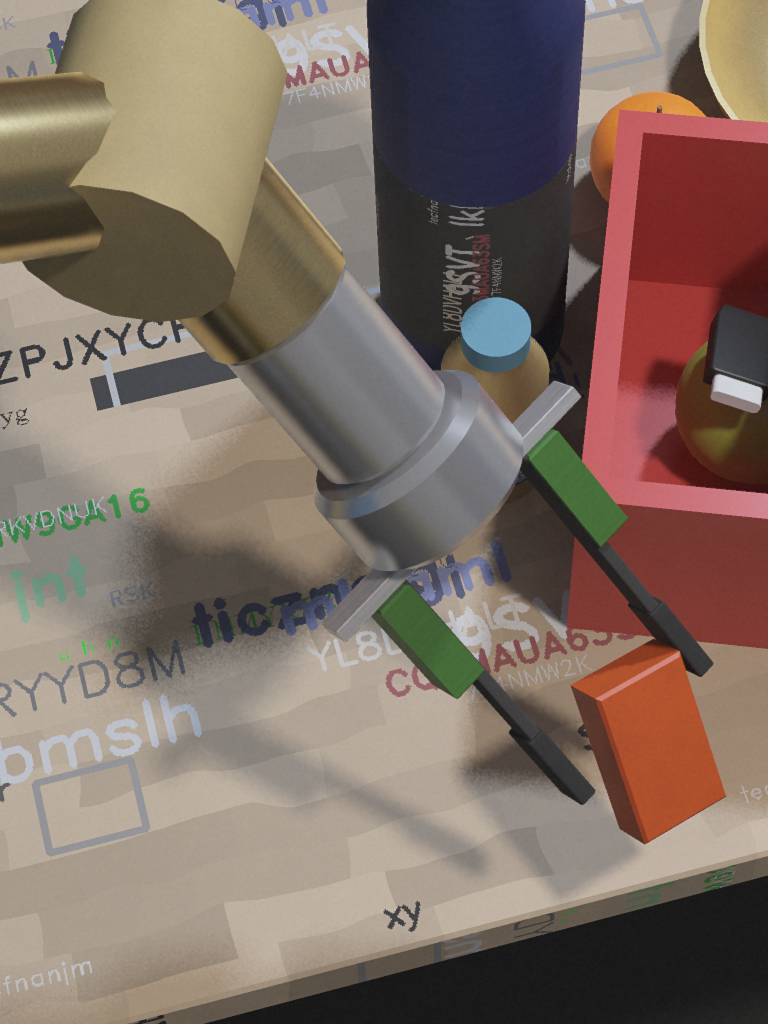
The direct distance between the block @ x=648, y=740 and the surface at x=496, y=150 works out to 9.7 inches.
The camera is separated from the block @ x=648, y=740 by 37.7 inches.
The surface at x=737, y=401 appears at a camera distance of 42.2 inches.
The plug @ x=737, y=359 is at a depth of 42.5 inches.
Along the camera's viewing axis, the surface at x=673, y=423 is 46.1 inches out.
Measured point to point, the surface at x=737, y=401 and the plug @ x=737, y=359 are 0.8 inches apart.
